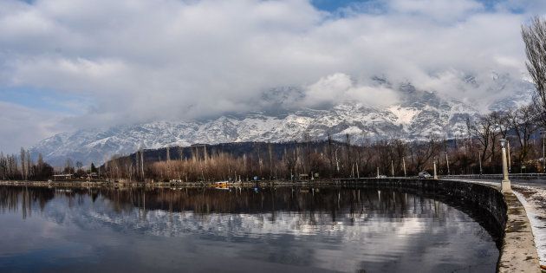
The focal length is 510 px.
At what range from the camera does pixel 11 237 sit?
3494 centimetres

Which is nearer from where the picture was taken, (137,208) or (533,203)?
(533,203)

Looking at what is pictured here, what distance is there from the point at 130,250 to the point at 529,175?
57470 millimetres

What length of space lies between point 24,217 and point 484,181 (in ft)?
177

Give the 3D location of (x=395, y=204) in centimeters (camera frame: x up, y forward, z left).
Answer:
(-730, 5491, -1324)

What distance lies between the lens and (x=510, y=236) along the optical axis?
18.0m

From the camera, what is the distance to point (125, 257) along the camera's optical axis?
25.7m

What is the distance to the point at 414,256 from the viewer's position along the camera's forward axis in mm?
22781

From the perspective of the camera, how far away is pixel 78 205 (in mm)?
69812

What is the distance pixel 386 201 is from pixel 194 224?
27.9 metres

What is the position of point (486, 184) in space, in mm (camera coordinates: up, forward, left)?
(-4802, 51250, -21523)

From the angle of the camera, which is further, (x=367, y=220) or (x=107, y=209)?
(x=107, y=209)

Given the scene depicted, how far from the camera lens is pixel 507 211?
24.5 m

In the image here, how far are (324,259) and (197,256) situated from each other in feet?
21.3

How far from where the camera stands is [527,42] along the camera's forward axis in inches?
1748

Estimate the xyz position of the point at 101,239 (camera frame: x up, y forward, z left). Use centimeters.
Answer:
(-668, 3294, 1108)

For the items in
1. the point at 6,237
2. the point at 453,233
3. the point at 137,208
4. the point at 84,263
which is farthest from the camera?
the point at 137,208

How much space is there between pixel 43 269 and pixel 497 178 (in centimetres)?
7194

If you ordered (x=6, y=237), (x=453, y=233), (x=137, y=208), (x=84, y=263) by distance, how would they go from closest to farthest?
(x=84, y=263), (x=453, y=233), (x=6, y=237), (x=137, y=208)

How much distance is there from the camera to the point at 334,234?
30.7 m

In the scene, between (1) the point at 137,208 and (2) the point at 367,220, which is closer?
(2) the point at 367,220

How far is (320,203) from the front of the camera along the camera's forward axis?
60406 millimetres

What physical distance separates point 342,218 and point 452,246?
604 inches
